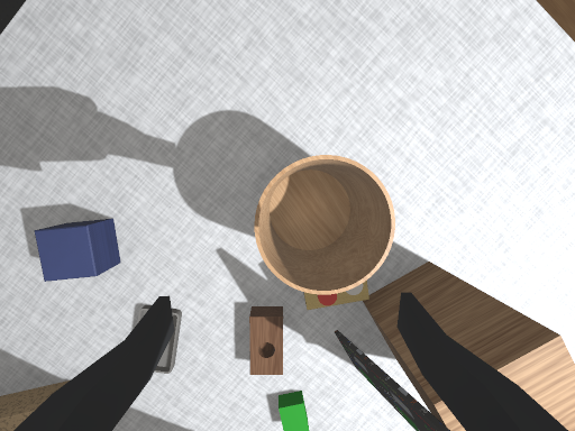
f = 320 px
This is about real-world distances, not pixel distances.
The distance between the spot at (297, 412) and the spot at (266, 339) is 0.093 meters.
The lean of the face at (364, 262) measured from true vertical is 1°.
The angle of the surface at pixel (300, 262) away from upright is 4°.
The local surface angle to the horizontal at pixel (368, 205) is 87°.
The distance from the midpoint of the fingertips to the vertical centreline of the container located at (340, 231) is 0.039 meters.
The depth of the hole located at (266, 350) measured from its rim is 0.014 meters.
